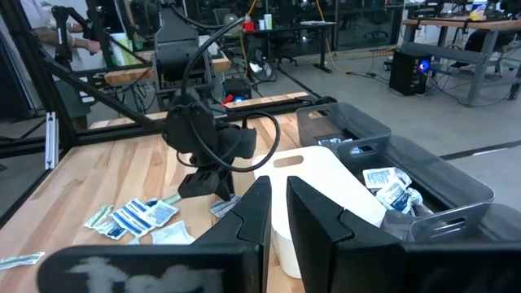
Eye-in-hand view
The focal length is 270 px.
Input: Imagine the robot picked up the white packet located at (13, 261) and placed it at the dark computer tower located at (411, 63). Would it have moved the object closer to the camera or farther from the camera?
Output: farther
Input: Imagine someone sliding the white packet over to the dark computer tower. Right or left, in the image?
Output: right
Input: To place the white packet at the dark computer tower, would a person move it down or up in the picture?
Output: up
